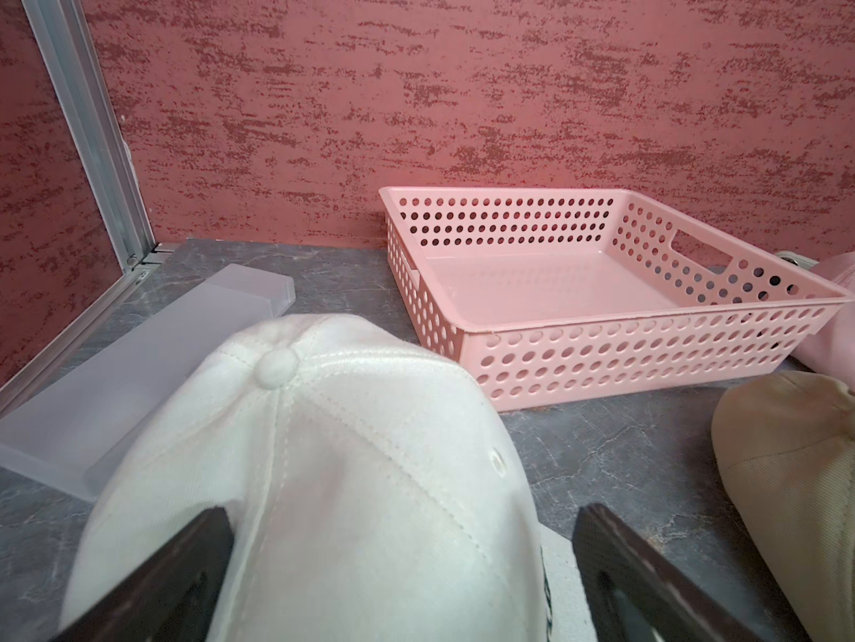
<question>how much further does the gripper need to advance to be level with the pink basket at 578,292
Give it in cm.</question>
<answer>31.6 cm</answer>
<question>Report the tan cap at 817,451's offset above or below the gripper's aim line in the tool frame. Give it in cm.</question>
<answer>down by 4.0 cm</answer>
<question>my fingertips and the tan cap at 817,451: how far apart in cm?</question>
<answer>20.9 cm</answer>
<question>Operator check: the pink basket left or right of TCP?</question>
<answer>right</answer>
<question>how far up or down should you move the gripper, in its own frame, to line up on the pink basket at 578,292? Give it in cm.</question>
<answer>down by 7.3 cm</answer>
